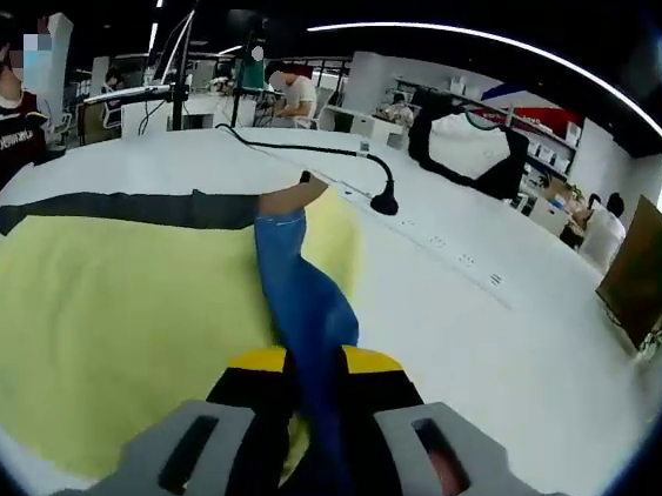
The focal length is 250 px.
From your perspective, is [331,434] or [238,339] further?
[238,339]

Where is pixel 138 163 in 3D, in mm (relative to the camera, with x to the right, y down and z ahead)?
(-299, -128, 284)

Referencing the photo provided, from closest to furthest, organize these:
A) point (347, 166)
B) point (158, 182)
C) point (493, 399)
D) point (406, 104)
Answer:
point (493, 399) < point (158, 182) < point (347, 166) < point (406, 104)

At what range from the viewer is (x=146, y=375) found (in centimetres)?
8.0

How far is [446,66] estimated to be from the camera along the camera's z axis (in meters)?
3.779

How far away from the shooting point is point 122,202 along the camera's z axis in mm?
190

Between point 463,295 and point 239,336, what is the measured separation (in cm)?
18.9

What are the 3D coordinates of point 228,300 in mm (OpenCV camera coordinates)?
(-59, 31, 133)

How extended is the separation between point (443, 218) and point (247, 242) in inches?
11.76

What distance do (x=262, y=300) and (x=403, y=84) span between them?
20.343 feet

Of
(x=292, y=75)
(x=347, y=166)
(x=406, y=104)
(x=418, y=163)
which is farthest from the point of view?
(x=406, y=104)

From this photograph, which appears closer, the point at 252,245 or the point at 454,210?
the point at 252,245

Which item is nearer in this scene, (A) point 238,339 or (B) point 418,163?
(A) point 238,339

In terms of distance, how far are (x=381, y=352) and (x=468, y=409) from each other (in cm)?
6.9

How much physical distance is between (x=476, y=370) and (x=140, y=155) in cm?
52.7

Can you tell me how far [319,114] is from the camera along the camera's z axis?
81.94 inches

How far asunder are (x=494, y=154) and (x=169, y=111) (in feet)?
7.071

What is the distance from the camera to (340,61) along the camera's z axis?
5415mm

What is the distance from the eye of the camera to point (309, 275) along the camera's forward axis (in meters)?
0.146

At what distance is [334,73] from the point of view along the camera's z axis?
5.658 m

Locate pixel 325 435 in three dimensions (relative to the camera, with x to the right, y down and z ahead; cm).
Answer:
(-0.1, 8.0, 8.3)

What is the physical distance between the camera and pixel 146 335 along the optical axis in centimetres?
9.6

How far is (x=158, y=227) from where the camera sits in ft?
0.530
